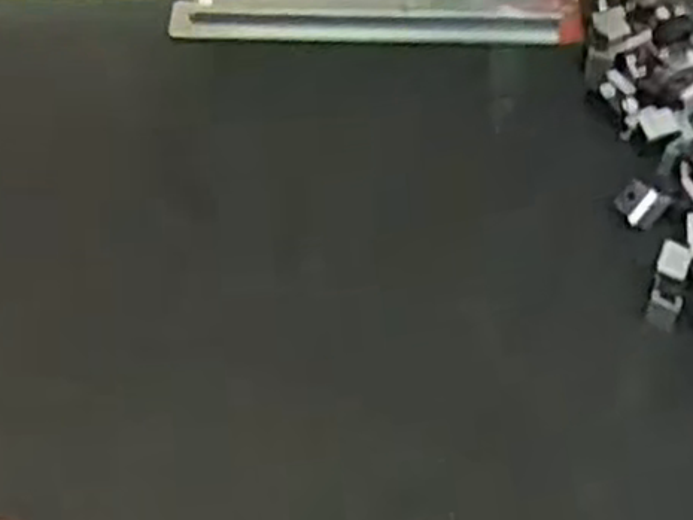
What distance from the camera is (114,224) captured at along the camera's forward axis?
476 millimetres

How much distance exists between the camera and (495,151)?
49.4cm

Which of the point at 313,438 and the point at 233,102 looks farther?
the point at 233,102

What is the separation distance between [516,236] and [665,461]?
0.115 meters

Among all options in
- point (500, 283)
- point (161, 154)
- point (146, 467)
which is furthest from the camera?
point (161, 154)

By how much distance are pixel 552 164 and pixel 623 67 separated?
0.066 metres

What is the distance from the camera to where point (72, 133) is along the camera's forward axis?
20.17 inches

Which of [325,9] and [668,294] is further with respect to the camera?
[325,9]

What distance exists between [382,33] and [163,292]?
0.180m

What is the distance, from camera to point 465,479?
0.402 metres

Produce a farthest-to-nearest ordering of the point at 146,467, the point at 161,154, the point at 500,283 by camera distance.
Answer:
the point at 161,154 → the point at 500,283 → the point at 146,467

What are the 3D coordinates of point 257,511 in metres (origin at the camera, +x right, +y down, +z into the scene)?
(-0.034, 0.095, 0.403)

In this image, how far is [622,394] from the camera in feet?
1.385

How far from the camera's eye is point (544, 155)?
0.493 metres

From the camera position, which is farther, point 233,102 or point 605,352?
point 233,102

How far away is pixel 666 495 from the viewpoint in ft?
1.299

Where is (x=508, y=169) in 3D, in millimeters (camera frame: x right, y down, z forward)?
(73, -41, 487)

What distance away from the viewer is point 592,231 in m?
0.466

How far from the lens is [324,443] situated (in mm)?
414

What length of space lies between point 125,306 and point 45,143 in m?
0.111

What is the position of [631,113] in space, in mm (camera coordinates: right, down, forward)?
(129, -66, 495)

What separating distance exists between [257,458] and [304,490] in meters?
0.023
